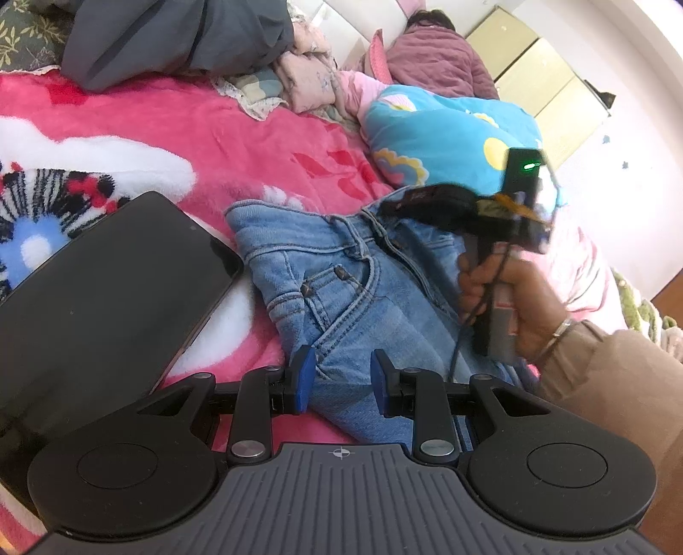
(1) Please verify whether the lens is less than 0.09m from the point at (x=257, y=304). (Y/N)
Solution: N
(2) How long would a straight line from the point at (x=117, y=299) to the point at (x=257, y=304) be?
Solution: 7.4cm
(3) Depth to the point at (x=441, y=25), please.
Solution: 86.6cm
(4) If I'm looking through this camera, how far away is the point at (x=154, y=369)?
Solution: 11.0cm
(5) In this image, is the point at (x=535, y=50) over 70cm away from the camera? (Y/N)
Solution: Y
